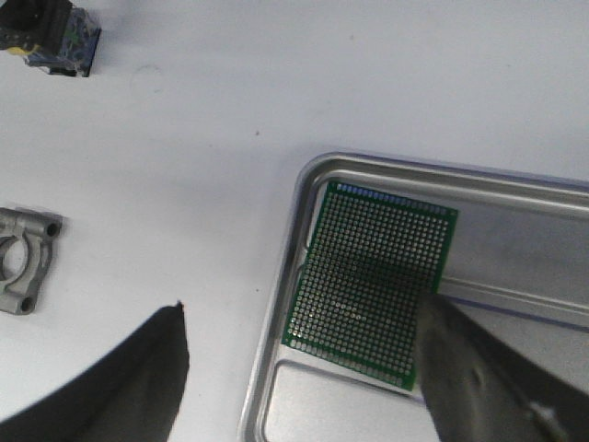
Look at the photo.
point 110,254 depth ... 24.0 cm
point 155,341 depth ... 9.4 cm
point 525,425 depth ... 6.5 cm
point 307,238 depth ... 21.4 cm
point 29,323 depth ... 24.3 cm
point 433,83 depth ... 21.8 cm
point 290,163 distance to camera ... 22.7 cm
line length point 110,254 to point 307,238 ... 10.7 cm
